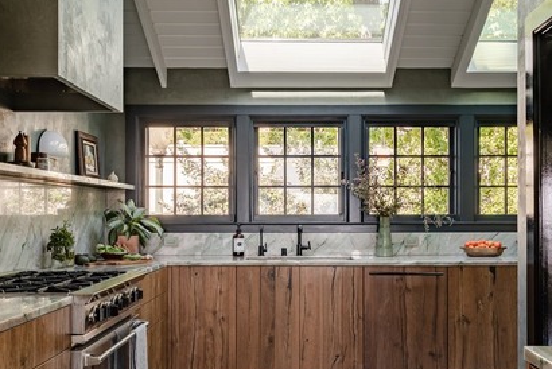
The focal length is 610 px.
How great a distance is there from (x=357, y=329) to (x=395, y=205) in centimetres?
110

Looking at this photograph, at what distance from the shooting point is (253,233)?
503 centimetres

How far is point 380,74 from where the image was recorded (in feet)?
16.0

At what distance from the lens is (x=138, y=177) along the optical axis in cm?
508

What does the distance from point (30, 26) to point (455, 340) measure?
3318 mm

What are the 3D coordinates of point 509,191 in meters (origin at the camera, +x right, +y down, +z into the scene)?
(1.94, 0.06, 5.01)

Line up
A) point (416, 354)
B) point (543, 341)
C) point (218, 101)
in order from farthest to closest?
point (218, 101)
point (416, 354)
point (543, 341)

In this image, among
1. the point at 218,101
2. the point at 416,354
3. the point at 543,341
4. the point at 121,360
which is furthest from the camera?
the point at 218,101

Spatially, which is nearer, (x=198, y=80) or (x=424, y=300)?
(x=424, y=300)

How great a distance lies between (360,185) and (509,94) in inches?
56.7

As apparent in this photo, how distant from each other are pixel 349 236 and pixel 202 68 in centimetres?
182

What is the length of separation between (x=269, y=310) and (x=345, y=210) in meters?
1.13

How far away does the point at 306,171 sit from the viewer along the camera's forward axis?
5.12 meters

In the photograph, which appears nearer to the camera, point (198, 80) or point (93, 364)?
point (93, 364)

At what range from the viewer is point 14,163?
11.1 ft

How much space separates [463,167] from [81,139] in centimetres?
298

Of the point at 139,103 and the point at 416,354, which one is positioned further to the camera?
the point at 139,103

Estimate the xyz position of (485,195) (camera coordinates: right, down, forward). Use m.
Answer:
(1.74, 0.10, 5.02)

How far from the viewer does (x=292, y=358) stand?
14.2ft

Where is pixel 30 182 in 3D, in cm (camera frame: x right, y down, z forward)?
(-143, -1, 364)

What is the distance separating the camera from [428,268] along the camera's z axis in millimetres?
4302

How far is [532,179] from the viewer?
8.64 ft

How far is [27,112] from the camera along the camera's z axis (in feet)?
11.7
